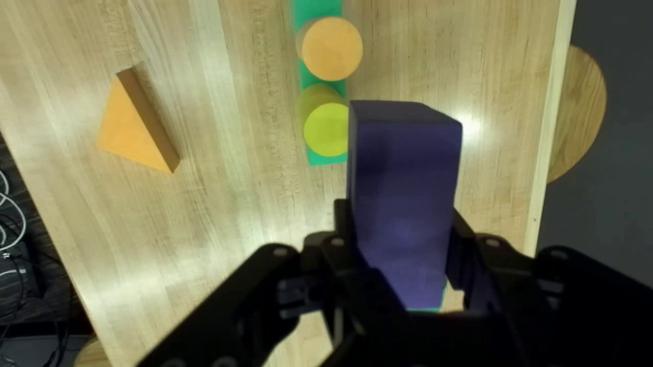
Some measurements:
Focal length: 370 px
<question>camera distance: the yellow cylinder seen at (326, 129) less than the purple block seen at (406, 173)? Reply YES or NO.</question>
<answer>NO</answer>
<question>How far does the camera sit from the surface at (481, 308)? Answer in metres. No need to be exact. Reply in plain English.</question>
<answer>The depth of the surface at (481, 308) is 0.11 metres.</answer>
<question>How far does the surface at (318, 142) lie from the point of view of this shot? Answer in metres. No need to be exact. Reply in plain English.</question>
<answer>Relative to the camera, the surface at (318, 142) sits at a depth of 0.25 metres.</answer>
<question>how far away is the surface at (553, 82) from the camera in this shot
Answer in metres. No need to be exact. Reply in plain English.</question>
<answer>The estimated depth of the surface at (553, 82) from the camera is 0.43 metres.</answer>
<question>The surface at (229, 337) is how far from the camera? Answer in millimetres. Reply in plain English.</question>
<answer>The depth of the surface at (229, 337) is 84 millimetres.</answer>
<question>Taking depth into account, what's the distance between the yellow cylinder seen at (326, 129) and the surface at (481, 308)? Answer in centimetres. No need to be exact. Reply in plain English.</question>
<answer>The surface at (481, 308) lies at a distance from the yellow cylinder seen at (326, 129) of about 17 centimetres.</answer>
